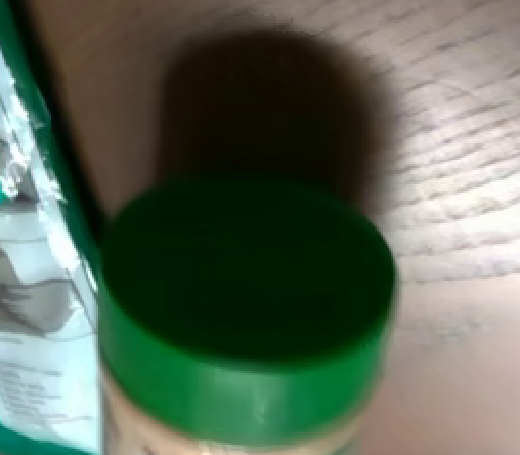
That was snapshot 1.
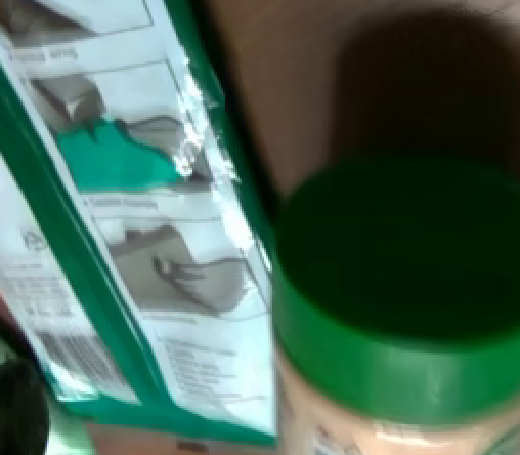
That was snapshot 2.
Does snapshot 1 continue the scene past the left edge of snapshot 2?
no
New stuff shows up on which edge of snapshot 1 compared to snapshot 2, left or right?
right
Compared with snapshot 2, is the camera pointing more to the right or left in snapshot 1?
right
